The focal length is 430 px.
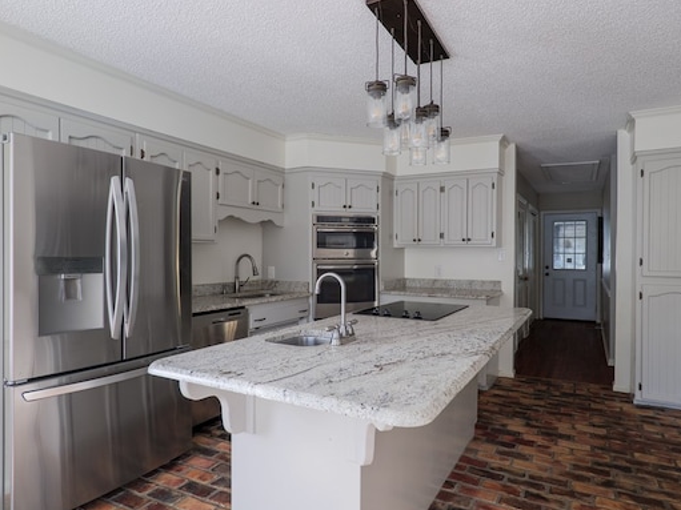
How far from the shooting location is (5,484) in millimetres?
1962

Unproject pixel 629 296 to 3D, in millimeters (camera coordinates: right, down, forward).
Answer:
(2550, 364, 3641)

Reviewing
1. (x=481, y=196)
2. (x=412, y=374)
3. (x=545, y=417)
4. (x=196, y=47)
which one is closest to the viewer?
(x=412, y=374)

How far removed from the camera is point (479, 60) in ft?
8.12

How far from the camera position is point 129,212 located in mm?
2293

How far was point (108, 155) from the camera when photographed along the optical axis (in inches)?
88.3

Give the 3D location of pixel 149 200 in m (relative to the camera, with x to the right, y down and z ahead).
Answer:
(-1.03, -0.30, 2.42)

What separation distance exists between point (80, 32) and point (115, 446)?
2140 mm

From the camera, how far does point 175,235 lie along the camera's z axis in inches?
101

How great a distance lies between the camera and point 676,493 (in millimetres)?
2116

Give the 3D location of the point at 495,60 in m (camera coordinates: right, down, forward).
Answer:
(0.91, -1.14, 2.47)

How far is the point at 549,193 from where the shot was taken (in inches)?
302

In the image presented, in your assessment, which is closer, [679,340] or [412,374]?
[412,374]

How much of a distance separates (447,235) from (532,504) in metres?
2.71

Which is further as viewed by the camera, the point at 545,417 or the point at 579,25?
the point at 545,417

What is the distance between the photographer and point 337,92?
10.1 feet

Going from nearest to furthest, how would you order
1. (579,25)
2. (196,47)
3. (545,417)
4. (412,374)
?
1. (412,374)
2. (579,25)
3. (196,47)
4. (545,417)

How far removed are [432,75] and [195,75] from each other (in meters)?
1.52

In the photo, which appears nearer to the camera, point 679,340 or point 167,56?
point 167,56

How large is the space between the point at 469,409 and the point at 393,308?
0.80 metres

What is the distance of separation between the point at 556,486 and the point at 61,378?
2.50 meters

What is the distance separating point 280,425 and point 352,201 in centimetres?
299

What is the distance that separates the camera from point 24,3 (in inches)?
81.5
